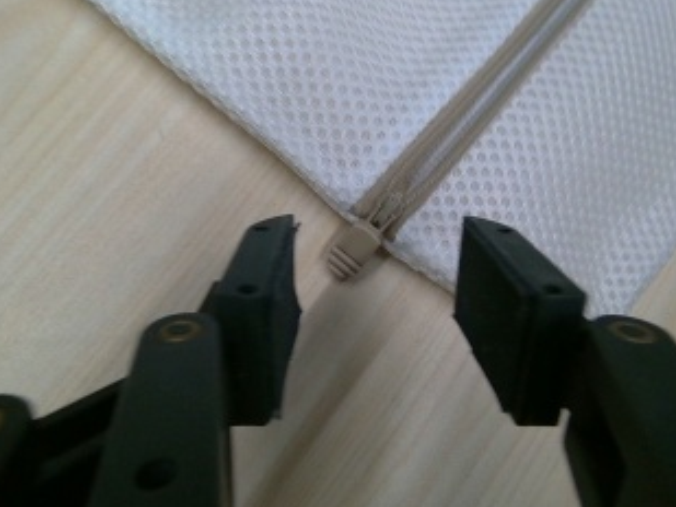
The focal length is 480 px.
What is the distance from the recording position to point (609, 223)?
0.498ft

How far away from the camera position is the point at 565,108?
0.158 meters

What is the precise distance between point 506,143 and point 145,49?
0.115m

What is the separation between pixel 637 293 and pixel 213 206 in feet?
0.438

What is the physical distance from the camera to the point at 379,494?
0.126 m

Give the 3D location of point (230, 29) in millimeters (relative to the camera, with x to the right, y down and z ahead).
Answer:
(-33, -69, 146)

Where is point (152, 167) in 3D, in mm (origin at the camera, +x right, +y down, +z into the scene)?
(-53, -25, 136)

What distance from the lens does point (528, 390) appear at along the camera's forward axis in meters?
0.078

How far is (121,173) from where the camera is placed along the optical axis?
0.134 meters

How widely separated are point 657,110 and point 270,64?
13.4 centimetres

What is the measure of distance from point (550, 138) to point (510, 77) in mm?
24

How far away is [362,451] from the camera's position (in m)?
0.127

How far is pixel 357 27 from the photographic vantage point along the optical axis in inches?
6.05

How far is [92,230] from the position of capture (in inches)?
5.12

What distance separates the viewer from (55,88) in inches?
5.38

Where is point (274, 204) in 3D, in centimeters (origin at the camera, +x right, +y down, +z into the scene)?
(-1.8, -1.4, 13.9)

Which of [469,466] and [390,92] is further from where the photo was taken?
[390,92]

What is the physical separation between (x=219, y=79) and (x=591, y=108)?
123 millimetres

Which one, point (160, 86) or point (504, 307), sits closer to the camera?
point (504, 307)

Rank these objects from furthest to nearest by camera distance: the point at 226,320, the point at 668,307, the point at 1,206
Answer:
the point at 668,307 > the point at 1,206 > the point at 226,320

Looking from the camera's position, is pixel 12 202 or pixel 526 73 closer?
pixel 12 202

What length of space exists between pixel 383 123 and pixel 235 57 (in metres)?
0.049

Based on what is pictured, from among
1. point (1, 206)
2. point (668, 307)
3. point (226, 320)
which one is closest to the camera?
point (226, 320)
